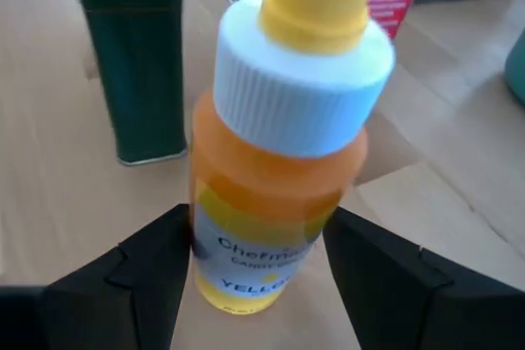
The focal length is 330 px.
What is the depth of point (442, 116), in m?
0.187
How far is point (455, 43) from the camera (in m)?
0.240
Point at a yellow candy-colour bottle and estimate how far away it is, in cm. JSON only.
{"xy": [306, 56], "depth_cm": 5.2}
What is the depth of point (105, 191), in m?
0.137
